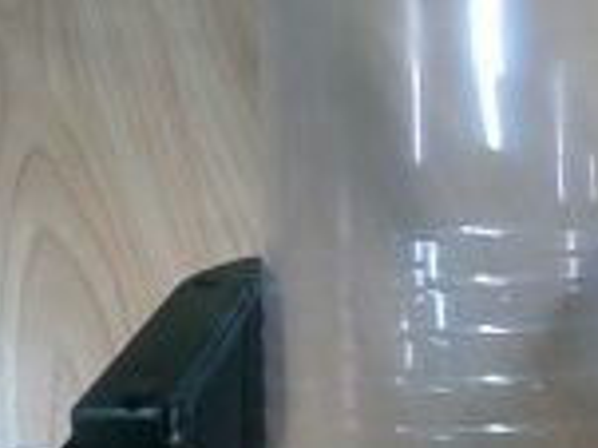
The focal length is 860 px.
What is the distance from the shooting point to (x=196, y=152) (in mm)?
270

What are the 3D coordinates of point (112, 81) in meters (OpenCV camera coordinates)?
(-0.056, -0.044, 0.282)

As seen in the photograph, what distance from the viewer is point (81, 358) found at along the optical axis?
234 mm

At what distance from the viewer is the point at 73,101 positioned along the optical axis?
0.277m

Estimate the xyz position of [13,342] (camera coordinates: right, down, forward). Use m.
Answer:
(-0.072, 0.031, 0.236)

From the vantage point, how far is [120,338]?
237 millimetres

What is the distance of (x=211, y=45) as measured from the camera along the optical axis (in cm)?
29.2

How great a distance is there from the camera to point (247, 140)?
274 mm

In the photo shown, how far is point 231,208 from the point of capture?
26.1 cm

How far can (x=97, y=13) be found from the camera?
11.63 inches

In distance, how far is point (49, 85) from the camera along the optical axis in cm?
27.9
